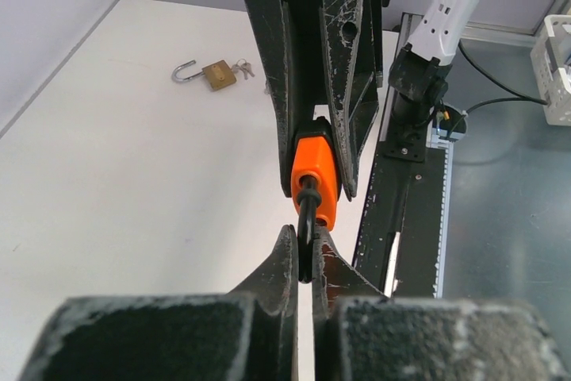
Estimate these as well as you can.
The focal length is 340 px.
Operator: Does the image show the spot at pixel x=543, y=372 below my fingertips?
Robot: Yep.
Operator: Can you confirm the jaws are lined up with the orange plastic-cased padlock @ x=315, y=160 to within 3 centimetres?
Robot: Yep.
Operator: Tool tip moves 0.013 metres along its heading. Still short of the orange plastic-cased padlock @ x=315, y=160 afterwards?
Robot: Yep.
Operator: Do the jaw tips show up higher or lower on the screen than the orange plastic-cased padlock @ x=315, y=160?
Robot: Lower.
